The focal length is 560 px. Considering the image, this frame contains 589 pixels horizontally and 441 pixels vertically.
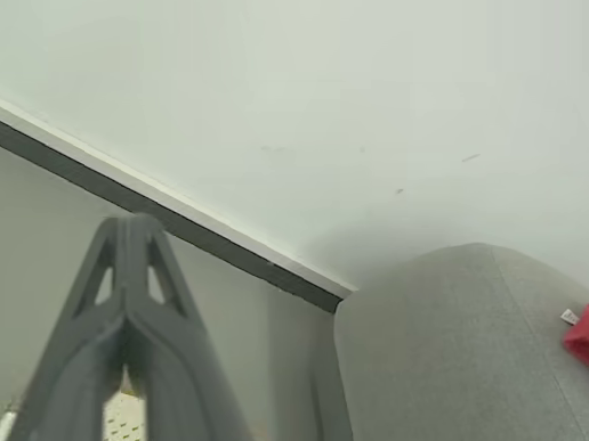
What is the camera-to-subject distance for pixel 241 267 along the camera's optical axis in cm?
92.3

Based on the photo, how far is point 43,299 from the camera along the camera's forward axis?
0.62 m

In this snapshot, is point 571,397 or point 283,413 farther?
point 283,413

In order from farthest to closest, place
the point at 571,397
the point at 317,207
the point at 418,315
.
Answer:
the point at 317,207 → the point at 418,315 → the point at 571,397

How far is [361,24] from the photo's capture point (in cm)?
67.4

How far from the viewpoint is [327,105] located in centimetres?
74.1

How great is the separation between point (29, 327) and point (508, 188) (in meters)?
0.67

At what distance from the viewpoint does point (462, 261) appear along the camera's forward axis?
739mm

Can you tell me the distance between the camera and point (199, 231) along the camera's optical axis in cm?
85.7

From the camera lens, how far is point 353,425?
2.319 feet

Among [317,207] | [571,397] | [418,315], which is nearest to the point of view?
[571,397]

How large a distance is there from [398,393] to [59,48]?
0.56 meters

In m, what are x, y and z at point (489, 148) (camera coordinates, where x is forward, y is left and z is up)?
(0.825, -0.245, 0.095)

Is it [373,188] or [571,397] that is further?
[373,188]

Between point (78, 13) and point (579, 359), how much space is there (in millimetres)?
637

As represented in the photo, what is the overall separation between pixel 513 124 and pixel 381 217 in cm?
20.4

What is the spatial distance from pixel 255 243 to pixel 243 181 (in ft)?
0.40

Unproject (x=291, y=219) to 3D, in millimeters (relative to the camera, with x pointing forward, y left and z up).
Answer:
(868, 5, 2)

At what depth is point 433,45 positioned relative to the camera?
2.316 ft

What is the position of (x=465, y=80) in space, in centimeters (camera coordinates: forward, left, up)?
(74.8, -19.7, 16.9)

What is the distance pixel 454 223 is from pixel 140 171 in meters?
0.47

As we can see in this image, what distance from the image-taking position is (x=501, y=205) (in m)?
0.90

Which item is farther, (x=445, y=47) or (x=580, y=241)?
(x=580, y=241)
